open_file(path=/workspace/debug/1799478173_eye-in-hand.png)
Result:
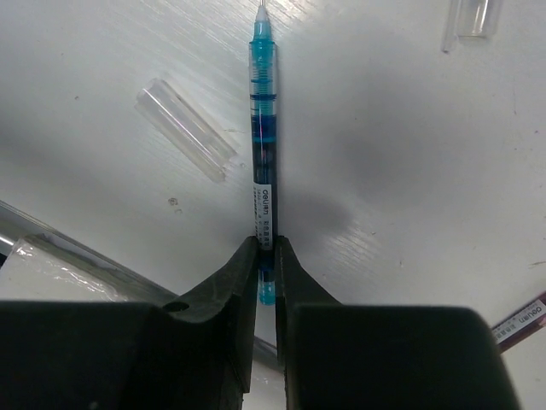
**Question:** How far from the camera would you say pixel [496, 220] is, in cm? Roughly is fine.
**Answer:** 14

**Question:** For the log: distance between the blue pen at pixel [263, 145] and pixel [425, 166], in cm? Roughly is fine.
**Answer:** 6

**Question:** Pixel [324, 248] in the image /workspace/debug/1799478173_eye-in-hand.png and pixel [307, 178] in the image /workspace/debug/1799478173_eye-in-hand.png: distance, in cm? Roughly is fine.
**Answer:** 3

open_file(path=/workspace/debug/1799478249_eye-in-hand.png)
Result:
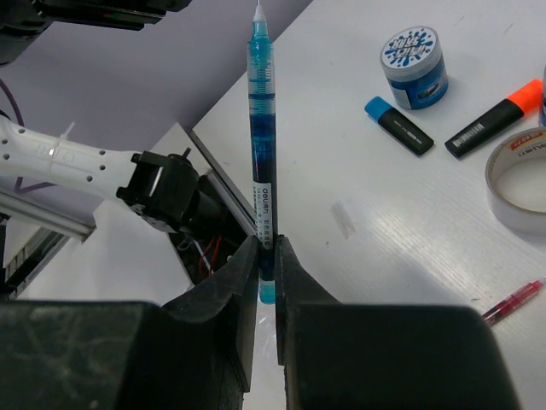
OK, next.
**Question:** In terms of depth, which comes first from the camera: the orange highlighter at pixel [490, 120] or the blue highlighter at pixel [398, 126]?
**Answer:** orange highlighter

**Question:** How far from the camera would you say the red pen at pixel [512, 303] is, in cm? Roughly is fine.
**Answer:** 28

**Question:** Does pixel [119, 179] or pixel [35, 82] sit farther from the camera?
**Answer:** pixel [35, 82]

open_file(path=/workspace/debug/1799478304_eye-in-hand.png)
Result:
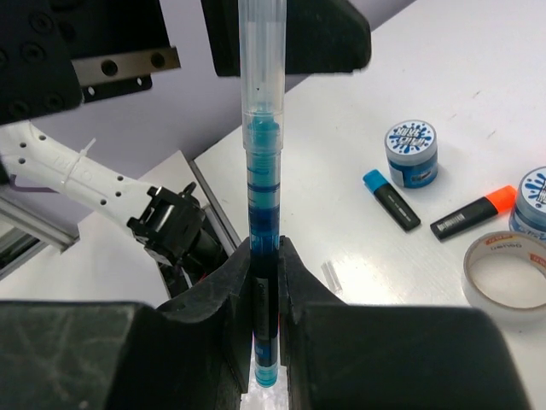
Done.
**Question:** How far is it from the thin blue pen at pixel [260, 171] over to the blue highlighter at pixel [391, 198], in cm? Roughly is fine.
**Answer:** 39

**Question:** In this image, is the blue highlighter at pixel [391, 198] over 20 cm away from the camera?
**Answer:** Yes

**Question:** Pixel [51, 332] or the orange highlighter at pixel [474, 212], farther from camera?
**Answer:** orange highlighter at pixel [474, 212]

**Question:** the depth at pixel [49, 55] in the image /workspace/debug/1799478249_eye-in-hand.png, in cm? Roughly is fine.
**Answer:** 53

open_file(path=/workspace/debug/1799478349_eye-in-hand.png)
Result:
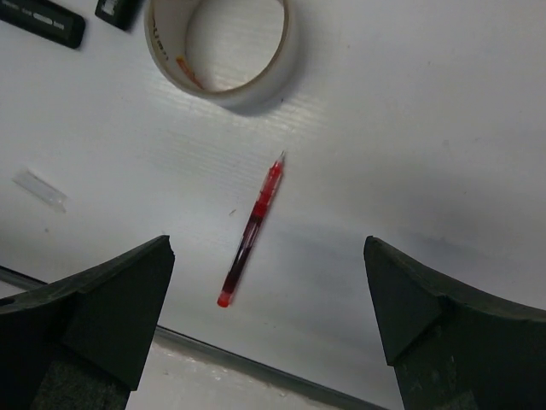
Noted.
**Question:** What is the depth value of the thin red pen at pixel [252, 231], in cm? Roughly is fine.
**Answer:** 24

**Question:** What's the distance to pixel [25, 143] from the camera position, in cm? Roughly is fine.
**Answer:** 26

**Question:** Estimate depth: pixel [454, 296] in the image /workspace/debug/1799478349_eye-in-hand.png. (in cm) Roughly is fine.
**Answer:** 8

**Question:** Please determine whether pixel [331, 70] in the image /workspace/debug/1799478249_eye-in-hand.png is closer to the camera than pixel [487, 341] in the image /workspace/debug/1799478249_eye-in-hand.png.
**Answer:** No

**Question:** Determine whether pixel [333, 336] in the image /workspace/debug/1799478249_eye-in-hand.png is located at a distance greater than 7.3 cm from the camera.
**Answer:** No

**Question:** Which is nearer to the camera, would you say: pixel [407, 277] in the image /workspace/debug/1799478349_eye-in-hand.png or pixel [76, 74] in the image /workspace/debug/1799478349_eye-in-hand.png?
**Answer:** pixel [407, 277] in the image /workspace/debug/1799478349_eye-in-hand.png

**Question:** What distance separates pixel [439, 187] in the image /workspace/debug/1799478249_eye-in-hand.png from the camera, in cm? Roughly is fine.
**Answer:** 35

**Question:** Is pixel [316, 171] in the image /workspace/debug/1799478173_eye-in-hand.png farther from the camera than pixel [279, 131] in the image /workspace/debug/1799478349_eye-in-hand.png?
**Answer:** No

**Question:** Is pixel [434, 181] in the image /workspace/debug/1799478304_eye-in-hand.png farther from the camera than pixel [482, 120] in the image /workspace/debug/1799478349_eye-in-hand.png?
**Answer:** Yes

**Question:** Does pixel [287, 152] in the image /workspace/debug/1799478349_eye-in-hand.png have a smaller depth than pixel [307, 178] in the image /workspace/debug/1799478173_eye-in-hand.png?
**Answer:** No

